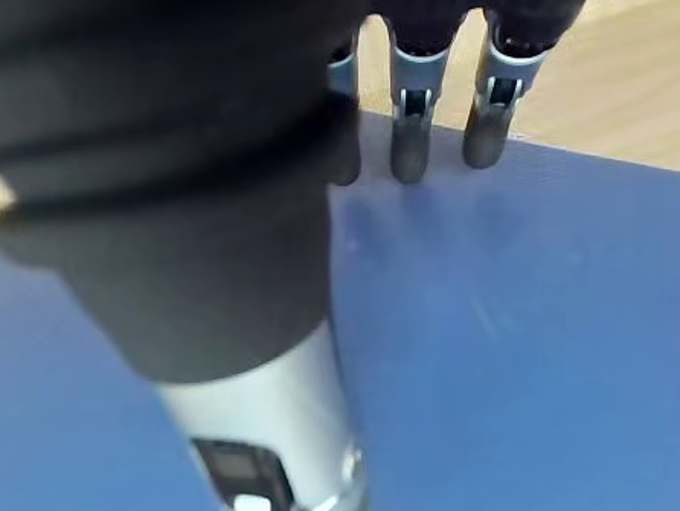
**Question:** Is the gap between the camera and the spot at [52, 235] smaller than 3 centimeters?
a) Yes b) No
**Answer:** b

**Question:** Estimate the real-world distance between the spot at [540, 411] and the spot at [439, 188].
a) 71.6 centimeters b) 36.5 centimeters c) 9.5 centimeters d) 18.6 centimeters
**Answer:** c

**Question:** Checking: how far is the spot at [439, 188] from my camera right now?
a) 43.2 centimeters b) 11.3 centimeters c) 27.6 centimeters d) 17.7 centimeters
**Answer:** d

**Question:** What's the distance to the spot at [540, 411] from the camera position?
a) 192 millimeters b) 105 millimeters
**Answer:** b

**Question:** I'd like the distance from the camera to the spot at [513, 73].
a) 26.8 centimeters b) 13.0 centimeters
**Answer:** b

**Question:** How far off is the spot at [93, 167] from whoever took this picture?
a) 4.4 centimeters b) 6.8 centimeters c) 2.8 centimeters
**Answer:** a

